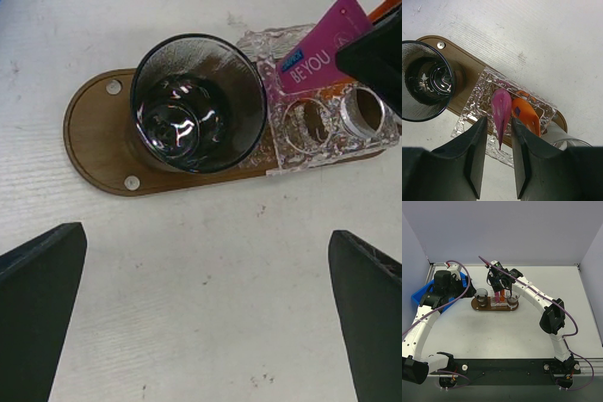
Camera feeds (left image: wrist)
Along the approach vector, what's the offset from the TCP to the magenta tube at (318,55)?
roughly 170mm
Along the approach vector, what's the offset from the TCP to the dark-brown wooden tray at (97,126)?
roughly 180mm
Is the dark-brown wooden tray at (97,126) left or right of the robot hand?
left
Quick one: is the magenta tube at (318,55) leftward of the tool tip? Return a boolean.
false
